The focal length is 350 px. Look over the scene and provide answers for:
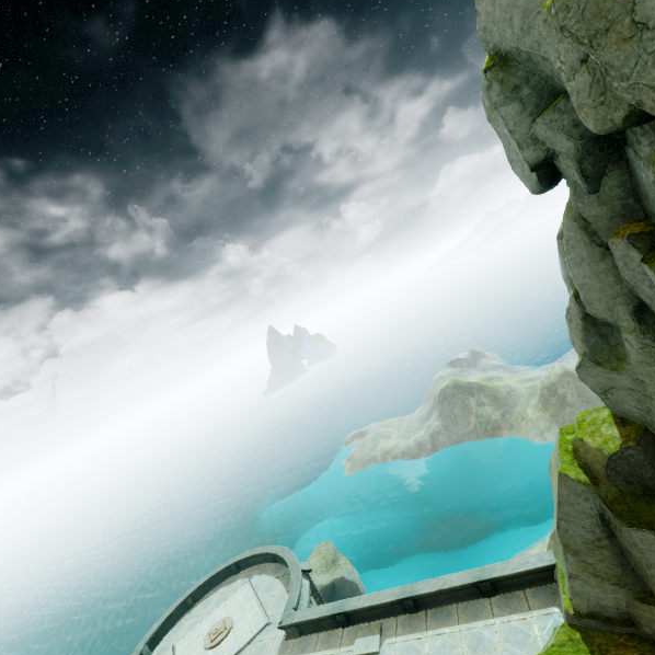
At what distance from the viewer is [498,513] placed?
38.2 m

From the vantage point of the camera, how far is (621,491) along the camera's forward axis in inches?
427

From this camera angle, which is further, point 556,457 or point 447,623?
point 447,623

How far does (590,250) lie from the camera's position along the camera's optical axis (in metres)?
8.66

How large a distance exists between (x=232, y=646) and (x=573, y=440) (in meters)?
21.5

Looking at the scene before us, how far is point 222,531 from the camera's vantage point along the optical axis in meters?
74.6

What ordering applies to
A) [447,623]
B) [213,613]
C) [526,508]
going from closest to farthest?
[447,623] → [213,613] → [526,508]

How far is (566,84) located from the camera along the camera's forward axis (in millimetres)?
6144

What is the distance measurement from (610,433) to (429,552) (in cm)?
3286

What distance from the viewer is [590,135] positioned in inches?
288

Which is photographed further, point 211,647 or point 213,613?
point 213,613

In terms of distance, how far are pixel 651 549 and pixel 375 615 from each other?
494 inches

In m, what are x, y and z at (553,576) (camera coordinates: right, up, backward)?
(9.46, -10.43, -14.36)

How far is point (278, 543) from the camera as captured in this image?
54.7 meters

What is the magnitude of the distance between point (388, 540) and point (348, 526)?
5411 mm

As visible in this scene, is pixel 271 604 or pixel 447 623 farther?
pixel 271 604

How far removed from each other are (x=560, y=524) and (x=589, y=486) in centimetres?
190

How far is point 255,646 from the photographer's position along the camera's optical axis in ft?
62.3

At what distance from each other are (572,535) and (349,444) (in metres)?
58.8

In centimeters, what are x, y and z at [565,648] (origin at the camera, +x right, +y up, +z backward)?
(795, -1072, -1138)

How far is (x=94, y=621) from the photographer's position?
7499cm

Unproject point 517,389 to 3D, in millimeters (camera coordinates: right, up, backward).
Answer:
(25855, -8481, -47357)

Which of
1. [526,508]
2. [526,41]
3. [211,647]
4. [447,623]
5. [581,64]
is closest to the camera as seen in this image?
[581,64]
